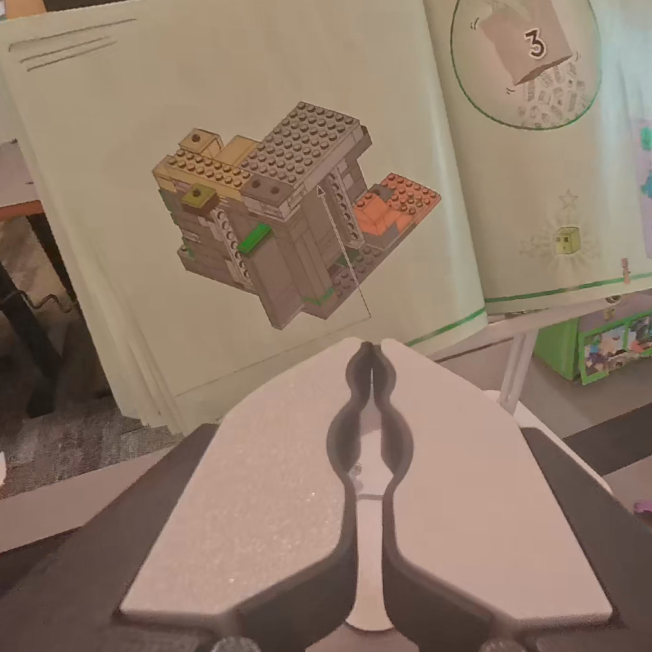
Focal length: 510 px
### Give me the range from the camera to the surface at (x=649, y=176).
282 millimeters from the camera.

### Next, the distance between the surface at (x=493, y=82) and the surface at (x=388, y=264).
~107 millimeters

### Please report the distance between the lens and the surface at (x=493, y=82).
Roughly 259 millimeters.

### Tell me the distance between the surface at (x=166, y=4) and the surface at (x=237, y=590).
251 millimeters

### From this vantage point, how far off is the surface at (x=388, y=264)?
About 242 millimeters from the camera.

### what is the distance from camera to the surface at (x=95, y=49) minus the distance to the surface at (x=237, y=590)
179 millimeters, approximately.

